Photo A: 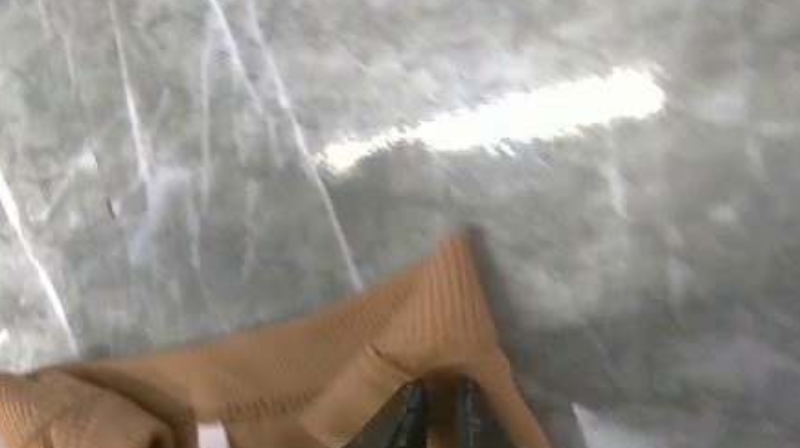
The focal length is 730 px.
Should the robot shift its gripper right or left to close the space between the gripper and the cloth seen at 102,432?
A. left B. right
A. left
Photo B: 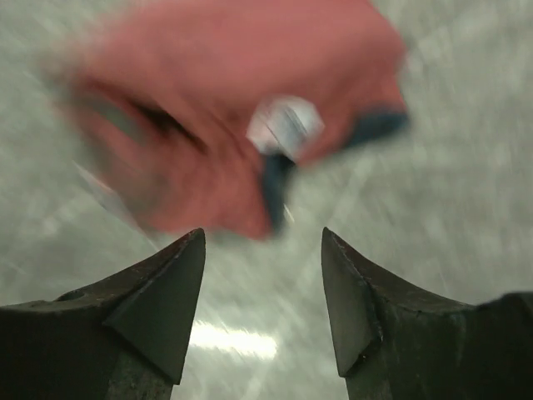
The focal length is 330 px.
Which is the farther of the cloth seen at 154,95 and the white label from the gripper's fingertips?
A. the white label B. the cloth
B. the cloth
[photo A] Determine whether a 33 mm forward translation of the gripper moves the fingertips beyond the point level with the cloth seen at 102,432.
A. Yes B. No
A. Yes
